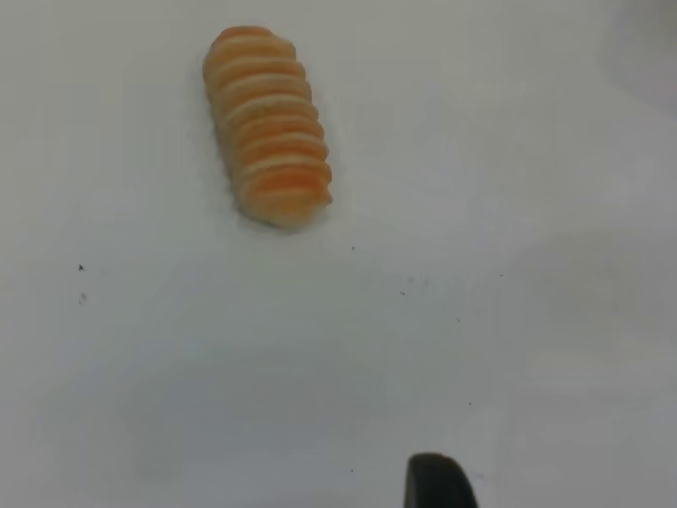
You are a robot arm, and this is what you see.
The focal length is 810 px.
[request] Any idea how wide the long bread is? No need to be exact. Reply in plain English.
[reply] Maybe 6 cm.
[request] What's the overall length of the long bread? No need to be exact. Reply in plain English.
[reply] It comes to about 13 cm.
